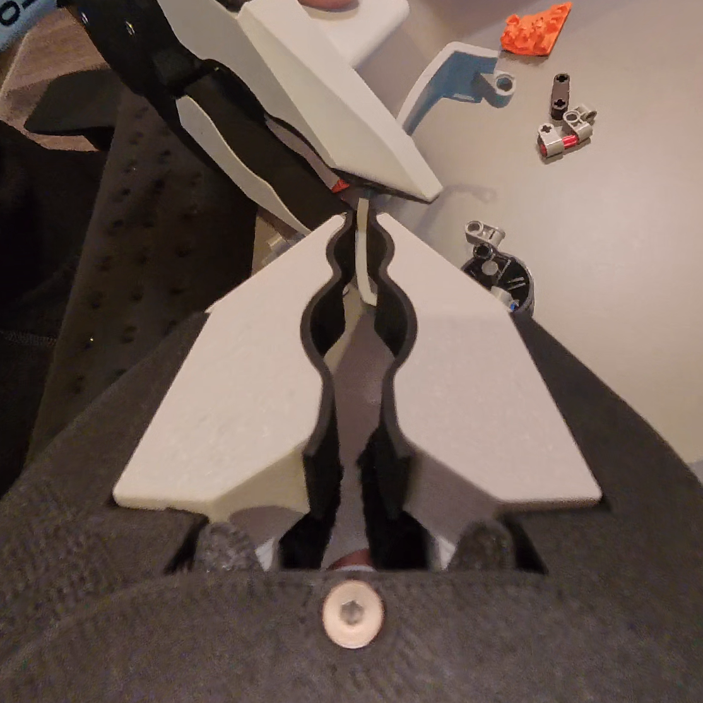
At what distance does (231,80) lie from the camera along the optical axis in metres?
0.161

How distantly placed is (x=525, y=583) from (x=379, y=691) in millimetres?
18

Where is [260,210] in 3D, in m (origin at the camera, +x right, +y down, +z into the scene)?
(-0.050, -0.080, 0.272)

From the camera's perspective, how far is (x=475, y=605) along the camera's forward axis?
0.055 metres

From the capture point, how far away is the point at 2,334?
288 mm

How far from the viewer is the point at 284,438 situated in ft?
0.244

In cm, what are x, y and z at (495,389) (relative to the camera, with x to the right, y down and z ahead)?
(2.2, 0.5, 8.1)

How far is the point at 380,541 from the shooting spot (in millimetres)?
203

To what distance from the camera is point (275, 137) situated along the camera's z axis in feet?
0.537

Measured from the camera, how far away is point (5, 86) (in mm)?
1840

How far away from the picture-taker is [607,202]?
212mm

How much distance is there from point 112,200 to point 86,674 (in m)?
0.279

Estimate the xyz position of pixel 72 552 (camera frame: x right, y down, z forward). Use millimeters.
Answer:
(-32, 22, 63)

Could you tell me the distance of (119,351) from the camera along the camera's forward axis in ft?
0.795
